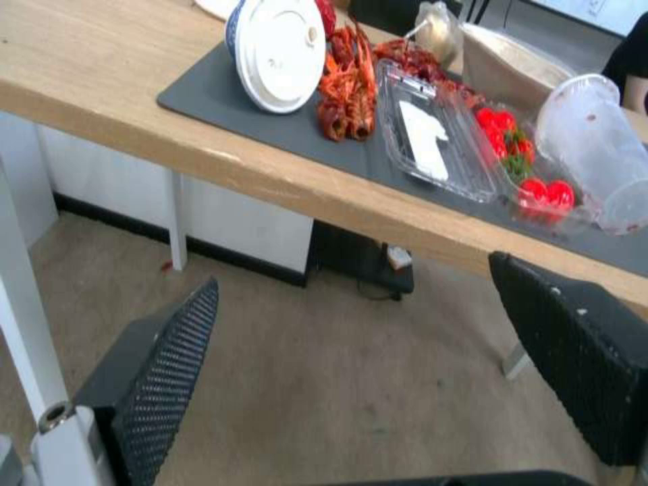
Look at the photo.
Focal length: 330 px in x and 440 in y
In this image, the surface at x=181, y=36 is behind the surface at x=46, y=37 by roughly 8.6 cm.
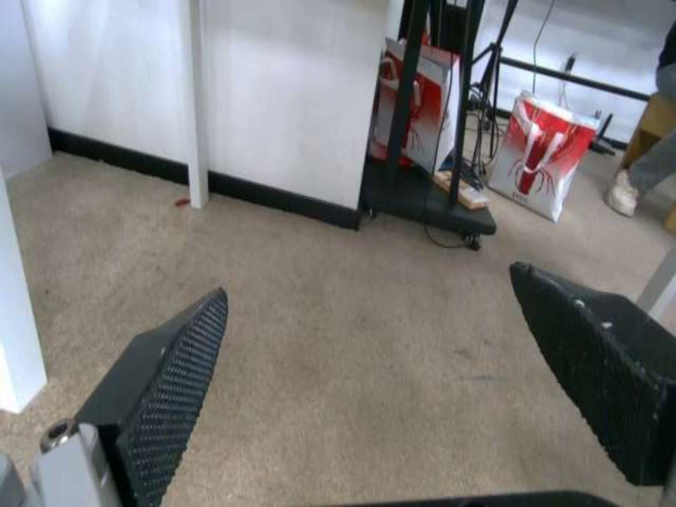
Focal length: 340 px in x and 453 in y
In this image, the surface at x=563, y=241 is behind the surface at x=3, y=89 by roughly 43.5 cm.
